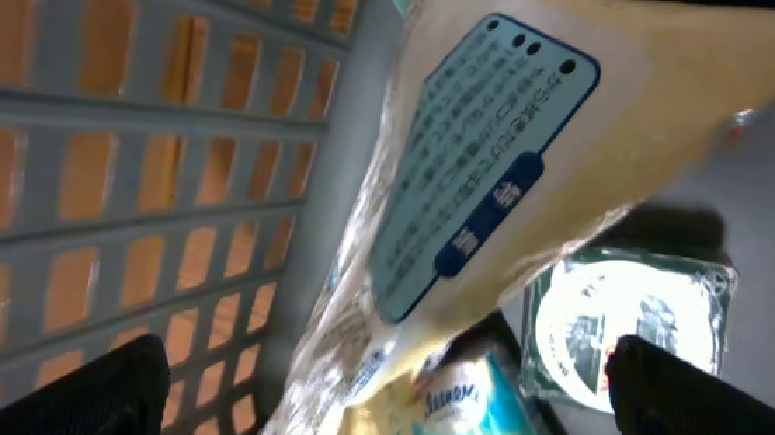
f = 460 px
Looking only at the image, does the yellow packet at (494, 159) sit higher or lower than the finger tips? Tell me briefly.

The yellow packet at (494, 159) is higher in the image.

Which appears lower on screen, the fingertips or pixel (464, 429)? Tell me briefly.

In the photo, pixel (464, 429) appears lower than the fingertips.

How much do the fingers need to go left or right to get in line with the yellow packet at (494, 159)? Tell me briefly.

Close to 0.8 inches right.

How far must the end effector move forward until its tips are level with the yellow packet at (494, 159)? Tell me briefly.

Estimated 0.2 inches.

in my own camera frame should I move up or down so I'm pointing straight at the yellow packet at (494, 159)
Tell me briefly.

Go up.

